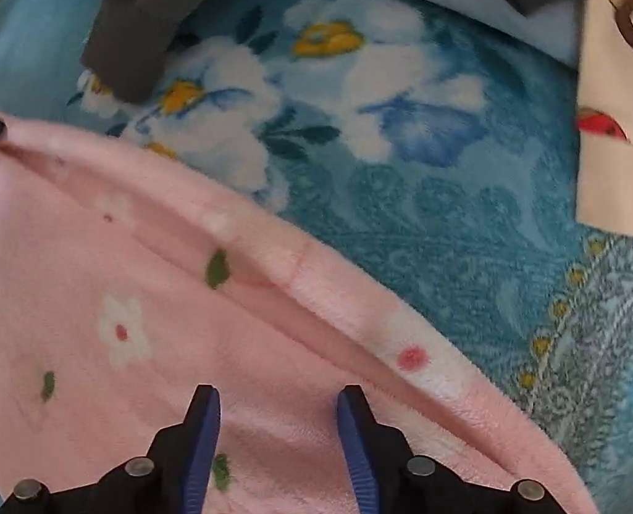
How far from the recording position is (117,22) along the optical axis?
153mm

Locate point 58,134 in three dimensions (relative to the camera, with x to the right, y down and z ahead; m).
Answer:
(-0.136, -0.071, 0.165)

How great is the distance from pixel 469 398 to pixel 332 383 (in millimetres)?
47

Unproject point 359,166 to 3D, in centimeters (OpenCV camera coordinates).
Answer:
(1.8, -3.7, 15.1)

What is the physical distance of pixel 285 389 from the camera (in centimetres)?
12.6

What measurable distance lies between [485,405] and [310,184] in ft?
0.355

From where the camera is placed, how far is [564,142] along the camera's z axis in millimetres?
128

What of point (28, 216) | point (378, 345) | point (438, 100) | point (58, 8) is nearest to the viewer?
point (378, 345)

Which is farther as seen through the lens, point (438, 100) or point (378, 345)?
point (438, 100)

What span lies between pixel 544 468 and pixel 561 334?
0.170 ft

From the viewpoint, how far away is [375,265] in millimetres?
148

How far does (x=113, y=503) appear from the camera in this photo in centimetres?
5.5

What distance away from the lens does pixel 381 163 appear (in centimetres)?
14.9

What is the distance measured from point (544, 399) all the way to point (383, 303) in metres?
0.083

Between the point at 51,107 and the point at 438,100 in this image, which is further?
the point at 51,107

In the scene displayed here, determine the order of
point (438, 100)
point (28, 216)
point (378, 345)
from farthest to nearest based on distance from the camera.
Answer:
1. point (28, 216)
2. point (438, 100)
3. point (378, 345)

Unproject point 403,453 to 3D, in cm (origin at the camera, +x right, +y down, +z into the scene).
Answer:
(2.2, 4.6, 8.1)

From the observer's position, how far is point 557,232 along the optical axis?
0.129 m

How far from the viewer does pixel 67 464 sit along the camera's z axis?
14.8cm

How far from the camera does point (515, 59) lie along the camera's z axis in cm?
13.3

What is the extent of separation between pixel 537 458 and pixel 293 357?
9.8 centimetres

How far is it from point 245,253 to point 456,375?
0.278 ft

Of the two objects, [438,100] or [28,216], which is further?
[28,216]
